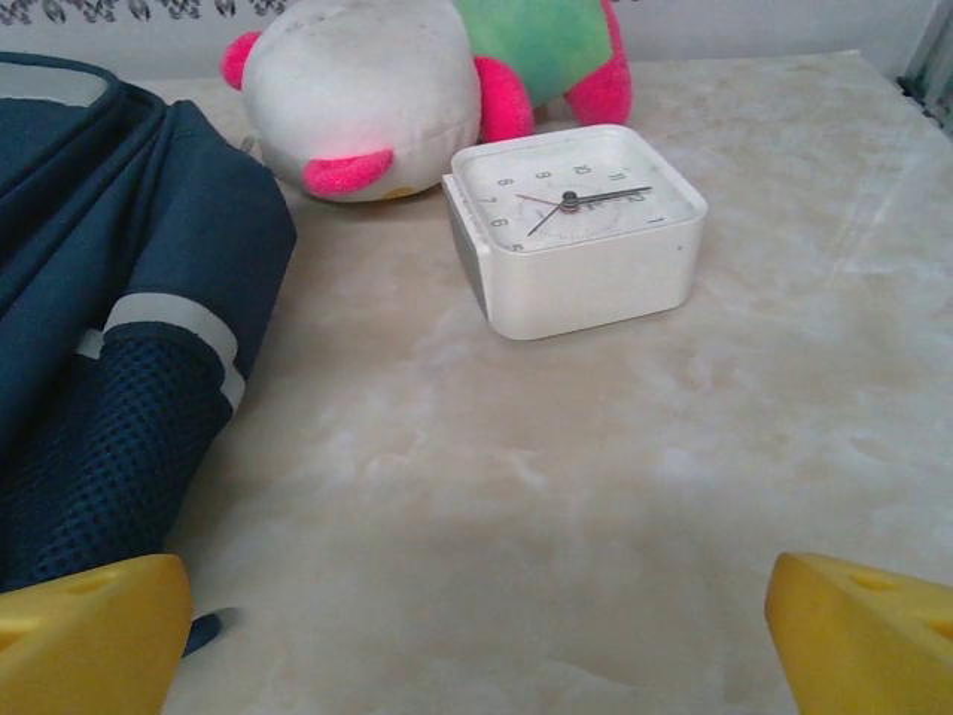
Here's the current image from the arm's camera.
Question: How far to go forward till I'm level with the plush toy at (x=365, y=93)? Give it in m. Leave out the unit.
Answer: 0.202

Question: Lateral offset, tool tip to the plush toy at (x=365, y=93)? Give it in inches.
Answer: left: 1.8

